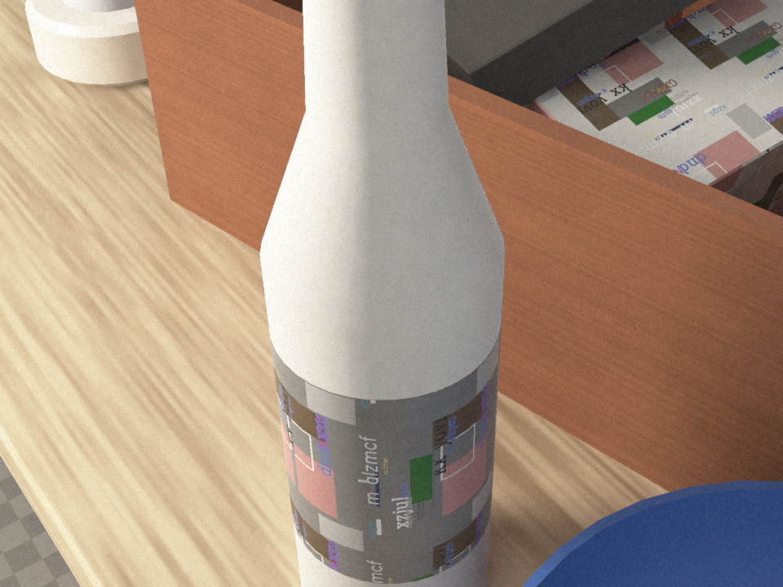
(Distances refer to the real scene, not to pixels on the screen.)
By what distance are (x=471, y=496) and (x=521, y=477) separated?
0.092m

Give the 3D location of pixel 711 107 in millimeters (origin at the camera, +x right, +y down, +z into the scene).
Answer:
(115, -67, 420)

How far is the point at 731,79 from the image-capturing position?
1.405 feet

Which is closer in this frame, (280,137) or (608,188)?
(608,188)

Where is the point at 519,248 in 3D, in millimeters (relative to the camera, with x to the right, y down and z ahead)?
(42, -15, 388)

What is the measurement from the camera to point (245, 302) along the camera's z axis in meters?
0.480

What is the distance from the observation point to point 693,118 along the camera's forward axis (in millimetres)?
417

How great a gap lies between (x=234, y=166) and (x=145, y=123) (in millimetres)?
120

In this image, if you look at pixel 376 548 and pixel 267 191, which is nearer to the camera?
pixel 376 548

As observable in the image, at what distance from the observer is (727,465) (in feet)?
1.229

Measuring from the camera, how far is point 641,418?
1.283ft

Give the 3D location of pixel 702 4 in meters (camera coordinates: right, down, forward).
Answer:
(0.157, -0.145, 0.587)

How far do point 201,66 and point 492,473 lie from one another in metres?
0.216

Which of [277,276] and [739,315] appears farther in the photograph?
[739,315]

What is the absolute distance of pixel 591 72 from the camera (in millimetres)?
427

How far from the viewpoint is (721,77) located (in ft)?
1.405

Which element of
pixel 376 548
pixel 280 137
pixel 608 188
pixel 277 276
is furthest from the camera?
pixel 280 137

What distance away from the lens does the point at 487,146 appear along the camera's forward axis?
1.223 ft

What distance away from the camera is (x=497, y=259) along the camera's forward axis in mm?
278

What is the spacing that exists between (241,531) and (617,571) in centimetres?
13.2

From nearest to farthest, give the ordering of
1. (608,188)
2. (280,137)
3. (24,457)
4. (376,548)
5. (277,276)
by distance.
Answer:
(277,276)
(376,548)
(608,188)
(24,457)
(280,137)

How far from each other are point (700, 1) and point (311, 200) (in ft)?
1.285

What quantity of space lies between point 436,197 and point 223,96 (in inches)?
8.86
